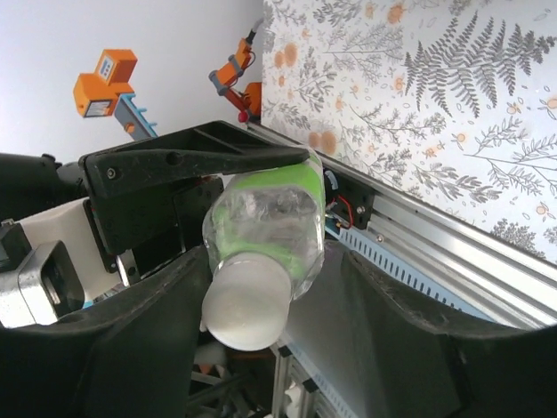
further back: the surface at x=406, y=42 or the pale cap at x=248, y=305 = the surface at x=406, y=42
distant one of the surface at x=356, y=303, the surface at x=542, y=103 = the surface at x=542, y=103
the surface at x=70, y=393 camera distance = 0.057 meters
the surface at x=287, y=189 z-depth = 0.167 meters
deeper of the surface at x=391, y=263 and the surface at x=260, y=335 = the surface at x=391, y=263
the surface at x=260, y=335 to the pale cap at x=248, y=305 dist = 0.013 meters
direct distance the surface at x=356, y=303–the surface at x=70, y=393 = 0.090 meters
